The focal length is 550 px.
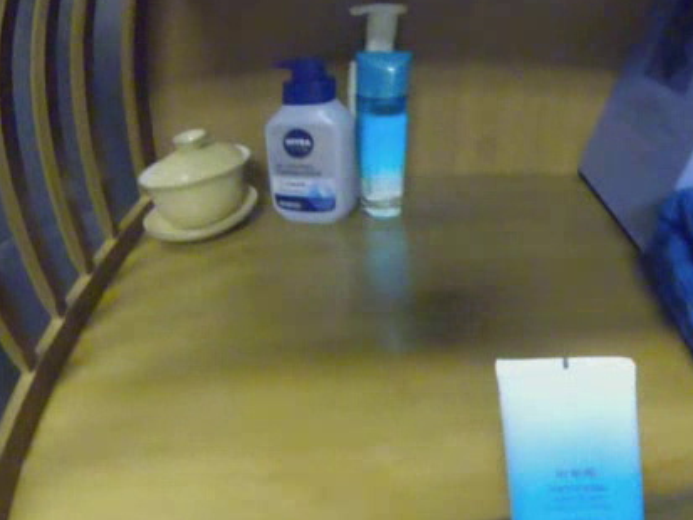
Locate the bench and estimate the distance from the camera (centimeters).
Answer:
(292, 388), 27.1 centimeters

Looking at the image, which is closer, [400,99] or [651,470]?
[651,470]

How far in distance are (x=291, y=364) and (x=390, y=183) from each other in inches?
7.41

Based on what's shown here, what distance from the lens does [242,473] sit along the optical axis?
22.7cm

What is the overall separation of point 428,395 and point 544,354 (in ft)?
0.231

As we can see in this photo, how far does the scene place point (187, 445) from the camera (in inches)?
9.66

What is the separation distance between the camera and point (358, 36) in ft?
1.382

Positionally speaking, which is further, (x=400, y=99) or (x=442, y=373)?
(x=400, y=99)

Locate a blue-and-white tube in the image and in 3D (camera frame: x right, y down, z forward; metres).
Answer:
(574, 514), at (0.049, 0.067, 0.105)

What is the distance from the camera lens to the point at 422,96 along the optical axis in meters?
0.451

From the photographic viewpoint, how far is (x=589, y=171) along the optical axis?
17.68 inches

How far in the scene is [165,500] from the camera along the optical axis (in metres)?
0.218

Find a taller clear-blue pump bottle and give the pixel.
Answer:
(380, 108)

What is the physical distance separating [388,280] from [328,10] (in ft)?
0.863

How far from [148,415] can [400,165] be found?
0.262 meters

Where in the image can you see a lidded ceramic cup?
[195, 185]

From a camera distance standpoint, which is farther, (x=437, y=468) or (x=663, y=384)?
(x=663, y=384)

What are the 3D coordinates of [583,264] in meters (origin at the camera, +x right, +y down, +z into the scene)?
(0.158, 0.001, 0.348)

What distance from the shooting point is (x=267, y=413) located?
0.845 ft

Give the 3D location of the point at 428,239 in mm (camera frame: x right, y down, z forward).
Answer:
(58, -17, 390)

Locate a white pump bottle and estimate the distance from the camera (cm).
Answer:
[309,146], 38.3 cm

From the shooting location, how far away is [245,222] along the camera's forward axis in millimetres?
440
